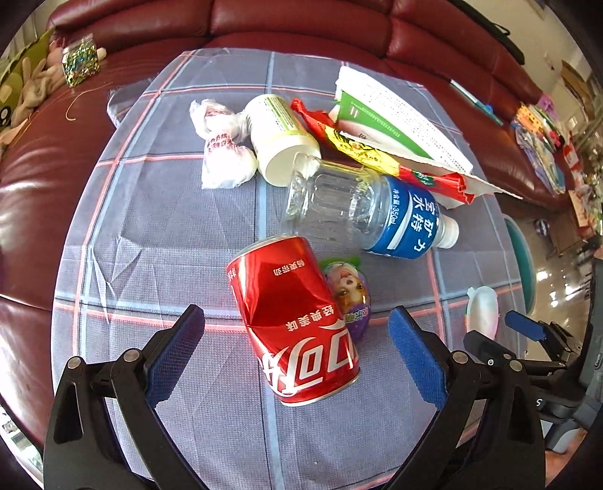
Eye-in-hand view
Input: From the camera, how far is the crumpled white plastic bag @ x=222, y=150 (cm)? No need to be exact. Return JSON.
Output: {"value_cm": 17}
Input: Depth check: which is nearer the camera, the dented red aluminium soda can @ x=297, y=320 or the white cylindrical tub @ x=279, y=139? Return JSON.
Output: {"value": "dented red aluminium soda can"}
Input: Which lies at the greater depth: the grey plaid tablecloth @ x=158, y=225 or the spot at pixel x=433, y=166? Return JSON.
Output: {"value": "grey plaid tablecloth @ x=158, y=225"}
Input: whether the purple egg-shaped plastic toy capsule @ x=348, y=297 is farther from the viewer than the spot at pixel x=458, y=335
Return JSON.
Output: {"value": false}
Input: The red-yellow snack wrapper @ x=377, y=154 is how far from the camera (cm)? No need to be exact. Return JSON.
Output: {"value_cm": 14}
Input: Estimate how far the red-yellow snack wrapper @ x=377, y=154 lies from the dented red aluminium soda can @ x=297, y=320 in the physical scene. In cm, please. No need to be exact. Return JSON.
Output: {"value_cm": 12}
